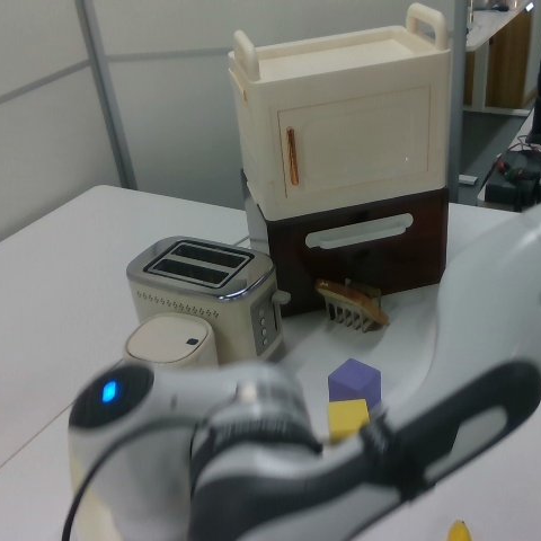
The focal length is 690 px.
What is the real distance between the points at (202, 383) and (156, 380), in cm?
3.5
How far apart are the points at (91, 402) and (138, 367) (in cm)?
4.0
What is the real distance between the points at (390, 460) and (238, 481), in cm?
9.8
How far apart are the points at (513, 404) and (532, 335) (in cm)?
4.6
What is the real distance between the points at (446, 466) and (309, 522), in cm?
9.6
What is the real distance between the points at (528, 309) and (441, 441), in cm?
10.4
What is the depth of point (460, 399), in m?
0.430
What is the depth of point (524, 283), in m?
0.456
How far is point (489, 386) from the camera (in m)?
0.431
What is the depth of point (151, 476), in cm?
49.2
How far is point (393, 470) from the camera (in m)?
0.433
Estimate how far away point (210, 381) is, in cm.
51.2
